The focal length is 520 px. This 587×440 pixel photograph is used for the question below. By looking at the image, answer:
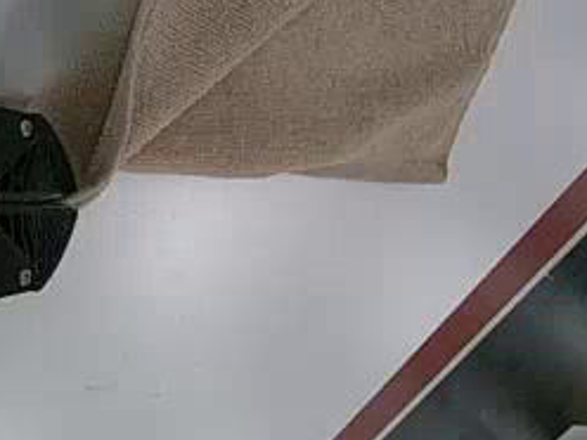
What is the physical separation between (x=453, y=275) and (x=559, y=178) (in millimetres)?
127

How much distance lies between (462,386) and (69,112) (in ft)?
11.416

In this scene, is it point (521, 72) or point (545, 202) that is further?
point (545, 202)

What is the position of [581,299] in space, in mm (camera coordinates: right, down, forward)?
(1829, 504, 3465)

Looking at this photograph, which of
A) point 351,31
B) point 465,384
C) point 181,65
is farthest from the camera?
point 465,384

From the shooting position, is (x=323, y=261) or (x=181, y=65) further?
(x=323, y=261)

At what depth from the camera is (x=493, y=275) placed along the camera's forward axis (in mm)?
2566

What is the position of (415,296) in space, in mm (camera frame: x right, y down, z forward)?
(108, 69, 476)

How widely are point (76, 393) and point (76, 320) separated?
6.8cm

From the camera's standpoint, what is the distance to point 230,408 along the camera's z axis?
0.433m

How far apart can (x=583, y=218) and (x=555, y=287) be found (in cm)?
55.7

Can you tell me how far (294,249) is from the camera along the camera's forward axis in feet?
1.151

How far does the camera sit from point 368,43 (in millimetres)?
276

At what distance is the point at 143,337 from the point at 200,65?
0.609ft

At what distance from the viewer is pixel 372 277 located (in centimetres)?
42.2

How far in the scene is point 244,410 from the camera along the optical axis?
1.472ft

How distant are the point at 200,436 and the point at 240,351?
0.103 metres

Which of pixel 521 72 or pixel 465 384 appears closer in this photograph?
pixel 521 72

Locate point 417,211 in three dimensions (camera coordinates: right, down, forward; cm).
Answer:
(9.3, -0.7, 39.8)

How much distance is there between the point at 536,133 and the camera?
414 mm

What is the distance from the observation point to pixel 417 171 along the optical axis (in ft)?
1.160

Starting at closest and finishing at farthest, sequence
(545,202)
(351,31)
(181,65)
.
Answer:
(181,65) → (351,31) → (545,202)

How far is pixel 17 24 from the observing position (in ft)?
0.615
